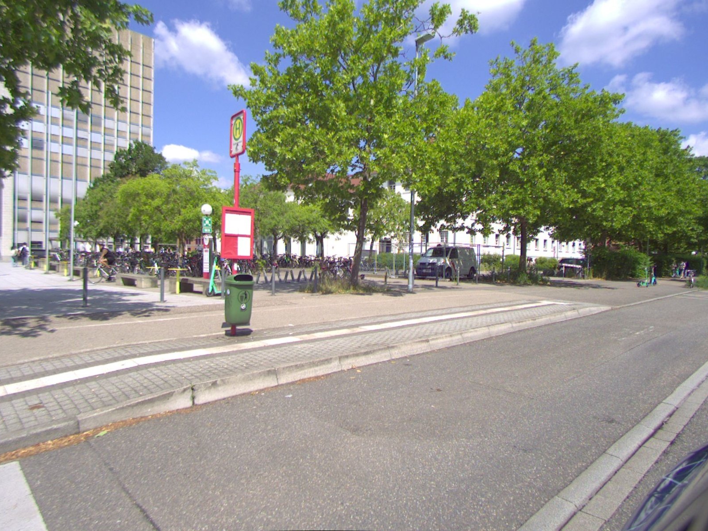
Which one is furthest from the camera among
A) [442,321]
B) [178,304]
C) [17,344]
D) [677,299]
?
[677,299]

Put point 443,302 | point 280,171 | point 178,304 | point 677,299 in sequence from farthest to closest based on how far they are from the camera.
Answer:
point 677,299
point 280,171
point 443,302
point 178,304

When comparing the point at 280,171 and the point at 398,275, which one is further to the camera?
the point at 398,275

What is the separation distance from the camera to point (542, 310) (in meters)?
11.2

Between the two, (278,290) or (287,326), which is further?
(278,290)

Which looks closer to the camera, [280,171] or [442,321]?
[442,321]

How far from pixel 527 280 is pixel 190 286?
1691 centimetres

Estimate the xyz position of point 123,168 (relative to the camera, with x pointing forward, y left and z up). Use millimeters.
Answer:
(72823, 39735, 16003)

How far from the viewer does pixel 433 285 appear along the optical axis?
1896cm

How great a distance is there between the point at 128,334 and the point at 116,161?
257ft

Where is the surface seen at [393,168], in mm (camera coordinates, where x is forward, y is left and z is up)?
(11096, -981, 2350)

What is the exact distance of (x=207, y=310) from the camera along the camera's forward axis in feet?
28.3

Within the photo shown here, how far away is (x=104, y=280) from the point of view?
20.4 metres

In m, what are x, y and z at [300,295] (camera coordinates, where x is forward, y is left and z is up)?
(12.37, 1.53, -0.83)

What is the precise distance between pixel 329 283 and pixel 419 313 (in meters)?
5.66

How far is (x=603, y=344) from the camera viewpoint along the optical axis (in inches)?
318

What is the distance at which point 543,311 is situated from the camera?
11051 mm

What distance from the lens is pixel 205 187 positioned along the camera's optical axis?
2434 centimetres

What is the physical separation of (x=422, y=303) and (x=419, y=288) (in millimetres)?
5368

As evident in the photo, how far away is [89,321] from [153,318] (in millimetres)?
1009

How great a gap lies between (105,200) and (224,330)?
91.3 feet

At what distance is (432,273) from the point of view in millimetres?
24959

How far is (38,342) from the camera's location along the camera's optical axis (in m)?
5.49
